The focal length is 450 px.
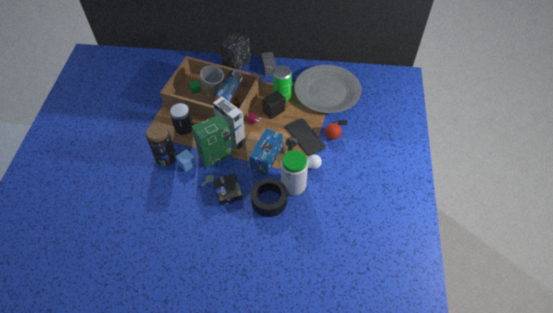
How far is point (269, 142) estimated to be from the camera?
4.773 ft

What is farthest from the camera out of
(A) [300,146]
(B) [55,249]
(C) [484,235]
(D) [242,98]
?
(C) [484,235]

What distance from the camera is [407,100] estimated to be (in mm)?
1656

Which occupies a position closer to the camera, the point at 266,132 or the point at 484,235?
the point at 266,132

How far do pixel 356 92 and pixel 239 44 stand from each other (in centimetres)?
46.3

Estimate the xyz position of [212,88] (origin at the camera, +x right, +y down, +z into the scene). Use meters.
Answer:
(-0.226, -0.240, 1.596)

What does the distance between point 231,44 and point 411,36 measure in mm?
735

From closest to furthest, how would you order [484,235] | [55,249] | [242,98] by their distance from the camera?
[55,249], [242,98], [484,235]

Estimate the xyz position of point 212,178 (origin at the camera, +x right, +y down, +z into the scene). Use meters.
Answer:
(-0.207, 0.072, 1.458)

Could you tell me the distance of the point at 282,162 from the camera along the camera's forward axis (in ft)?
4.34

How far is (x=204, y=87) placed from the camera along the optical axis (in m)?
1.61

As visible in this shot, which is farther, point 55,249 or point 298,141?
point 298,141

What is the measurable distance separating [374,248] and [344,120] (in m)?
0.48

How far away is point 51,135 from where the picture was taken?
1.57m

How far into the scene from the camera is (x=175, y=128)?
1540 millimetres

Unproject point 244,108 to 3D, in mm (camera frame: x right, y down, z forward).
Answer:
(-109, -165, 1562)

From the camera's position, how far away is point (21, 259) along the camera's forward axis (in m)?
1.30

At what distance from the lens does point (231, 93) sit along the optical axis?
5.104ft

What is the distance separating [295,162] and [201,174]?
335 mm

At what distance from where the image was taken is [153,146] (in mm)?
1401

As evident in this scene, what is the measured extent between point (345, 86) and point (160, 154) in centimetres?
72.5

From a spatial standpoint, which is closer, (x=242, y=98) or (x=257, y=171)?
(x=257, y=171)

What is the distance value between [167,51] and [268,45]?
0.43 meters
